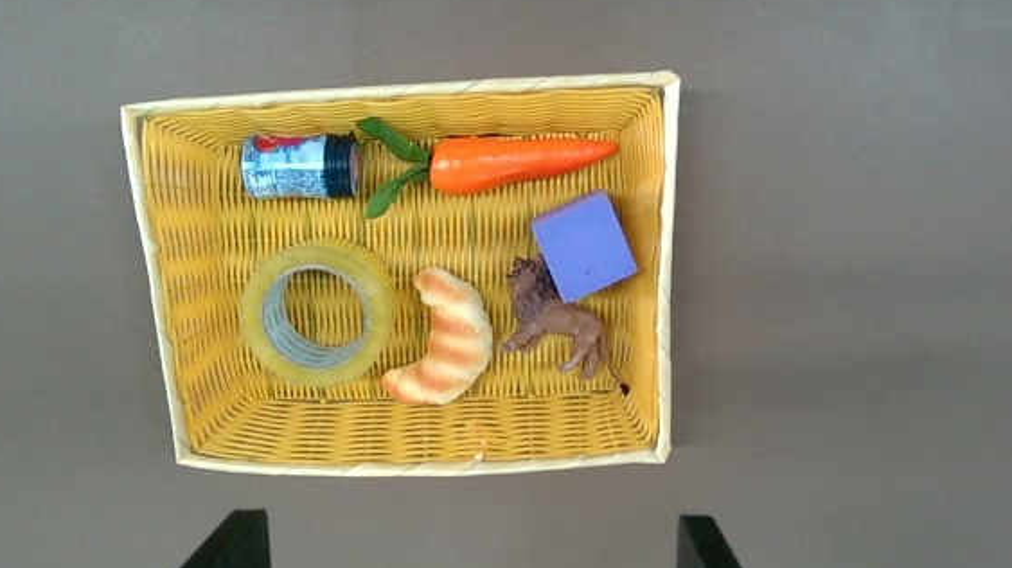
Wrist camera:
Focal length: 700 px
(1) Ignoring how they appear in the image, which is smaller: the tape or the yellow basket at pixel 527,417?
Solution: tape
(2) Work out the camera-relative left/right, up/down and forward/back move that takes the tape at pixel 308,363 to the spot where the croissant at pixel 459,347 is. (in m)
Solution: right 0.118; up 0.013; forward 0.001
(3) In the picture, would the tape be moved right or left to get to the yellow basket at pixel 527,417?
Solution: right
